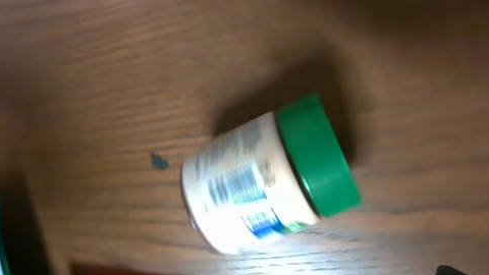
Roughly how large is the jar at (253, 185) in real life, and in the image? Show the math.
Real size ≈ 8.0 cm
Edges: (190, 215), (338, 147)
Size in the image = √((338 − 190)² + (215 − 147)²) = 163 px
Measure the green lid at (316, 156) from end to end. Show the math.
Real size ≈ 5.7 cm
Edges: (294, 103), (340, 211)
Size in the image = √((340 − 294)² + (211 − 103)²) = 117 px
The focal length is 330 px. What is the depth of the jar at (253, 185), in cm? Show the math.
Depth = focal length × real size / size in the image = 330 × 8.0 / 163 = 16.2 cm
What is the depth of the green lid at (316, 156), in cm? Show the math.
Depth = focal length × real size / size in the image = 330 × 5.7 / 117 = 16.1 cm
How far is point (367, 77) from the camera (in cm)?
20.2
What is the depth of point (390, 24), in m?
0.194
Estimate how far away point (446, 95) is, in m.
0.195
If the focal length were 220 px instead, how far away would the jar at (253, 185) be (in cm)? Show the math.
Depth = focal length × real size / size in the image = 220 × 8.0 / 163 = 10.8 cm
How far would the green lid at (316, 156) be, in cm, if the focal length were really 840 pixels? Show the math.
Depth = focal length × real size / size in the image = 840 × 5.7 / 117 = 40.9 cm
